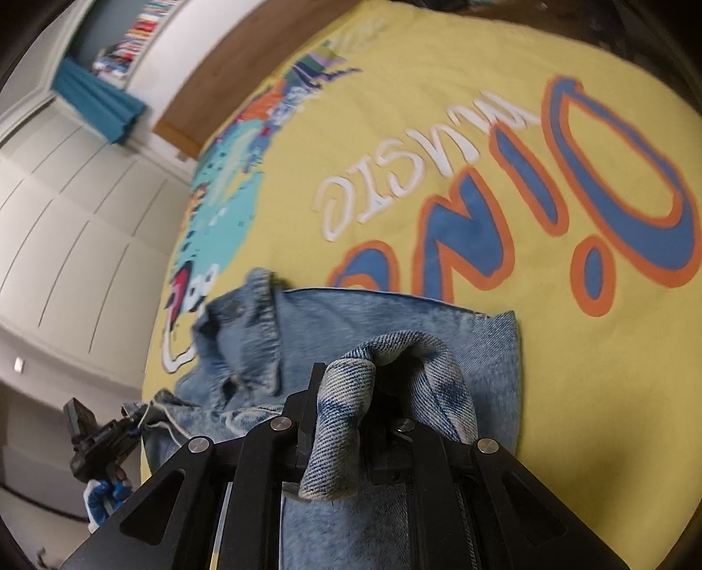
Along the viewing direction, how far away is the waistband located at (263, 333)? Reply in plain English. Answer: Measured from the camera, the waistband located at (263, 333) is 25.6cm away.
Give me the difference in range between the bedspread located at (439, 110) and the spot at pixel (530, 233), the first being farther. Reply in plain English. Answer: Relative to the spot at pixel (530, 233), the bedspread located at (439, 110) is further back by 11.0cm.
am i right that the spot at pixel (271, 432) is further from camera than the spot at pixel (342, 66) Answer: no
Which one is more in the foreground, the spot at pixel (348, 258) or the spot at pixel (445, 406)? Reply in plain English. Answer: Checking the spot at pixel (348, 258) against the spot at pixel (445, 406), the one with less depth is the spot at pixel (445, 406).
